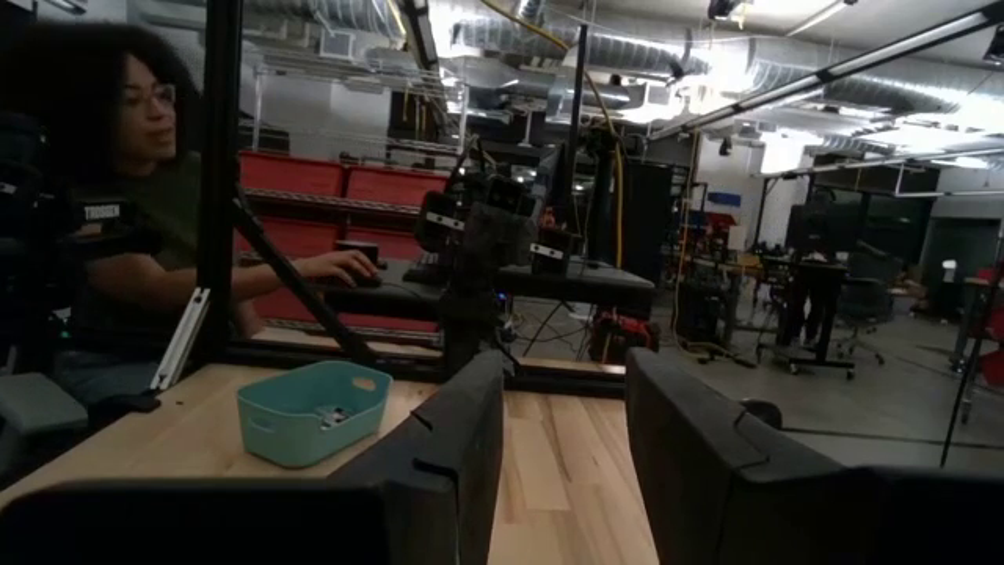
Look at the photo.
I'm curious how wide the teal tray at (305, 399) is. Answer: ~15.9 cm
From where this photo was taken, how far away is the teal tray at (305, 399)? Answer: ~58.7 cm
